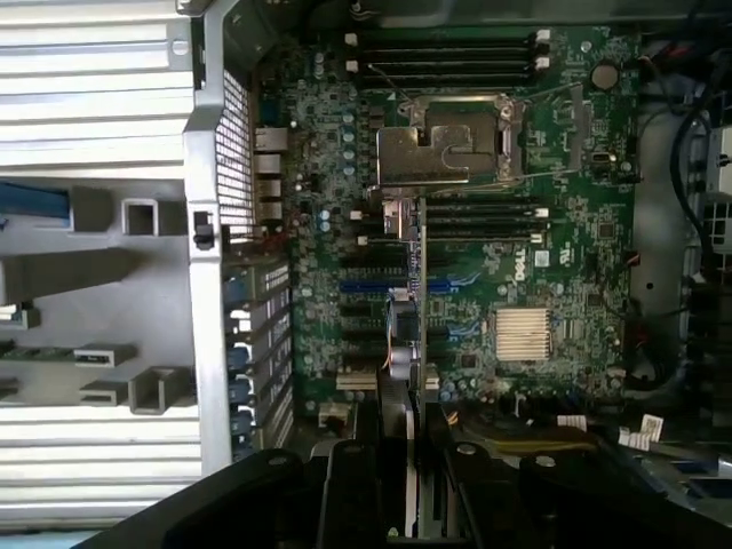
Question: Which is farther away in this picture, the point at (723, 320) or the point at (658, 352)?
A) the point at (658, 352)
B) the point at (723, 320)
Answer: A)

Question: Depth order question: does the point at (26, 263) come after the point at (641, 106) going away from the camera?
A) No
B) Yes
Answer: A)

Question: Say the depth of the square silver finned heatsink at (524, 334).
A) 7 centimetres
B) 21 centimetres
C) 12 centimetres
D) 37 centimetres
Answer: D)

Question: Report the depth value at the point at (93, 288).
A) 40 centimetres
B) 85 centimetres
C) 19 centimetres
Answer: A)

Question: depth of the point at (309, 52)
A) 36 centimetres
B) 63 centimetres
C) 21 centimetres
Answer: A)

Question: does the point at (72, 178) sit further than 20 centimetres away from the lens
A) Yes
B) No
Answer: A)

